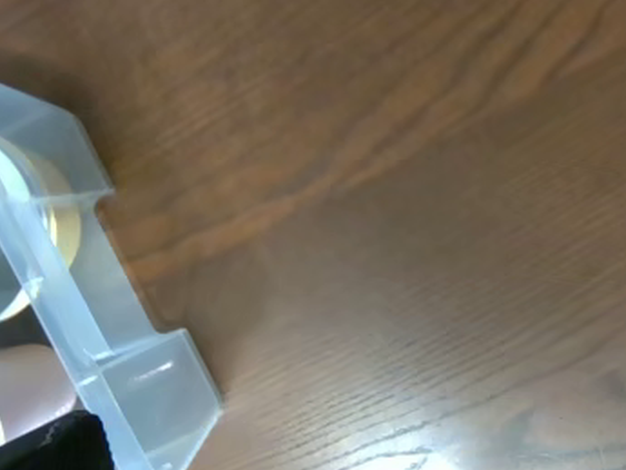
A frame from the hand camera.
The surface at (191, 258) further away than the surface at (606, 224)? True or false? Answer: true
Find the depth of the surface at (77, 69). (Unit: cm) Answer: 41 cm
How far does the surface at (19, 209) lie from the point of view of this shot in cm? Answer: 29 cm
